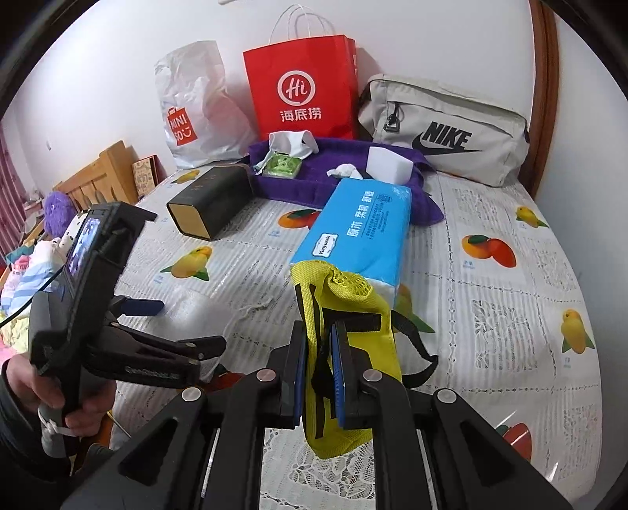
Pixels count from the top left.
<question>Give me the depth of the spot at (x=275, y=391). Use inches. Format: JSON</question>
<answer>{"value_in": 2.8}</answer>
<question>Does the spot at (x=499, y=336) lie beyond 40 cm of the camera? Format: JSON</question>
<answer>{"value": false}</answer>
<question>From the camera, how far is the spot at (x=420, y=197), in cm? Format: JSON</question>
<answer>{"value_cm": 29.3}</answer>
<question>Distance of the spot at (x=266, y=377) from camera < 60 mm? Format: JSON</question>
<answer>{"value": false}</answer>
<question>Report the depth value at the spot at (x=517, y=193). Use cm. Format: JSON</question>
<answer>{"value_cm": 36.0}</answer>
